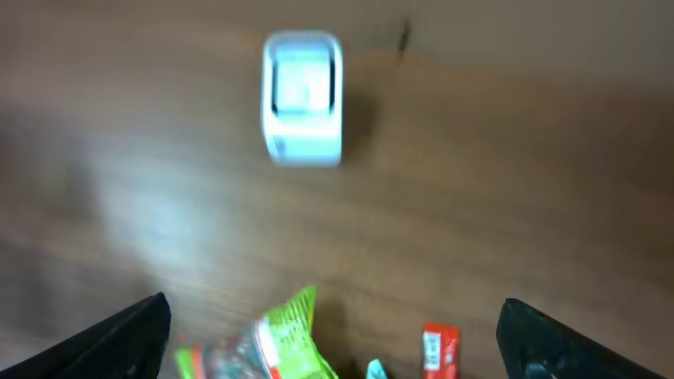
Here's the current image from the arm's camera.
The three-part move needed to put the fingertips on the red packet at [440, 333] is 4.2 inches right, 8.1 inches down and 7.2 inches forward.
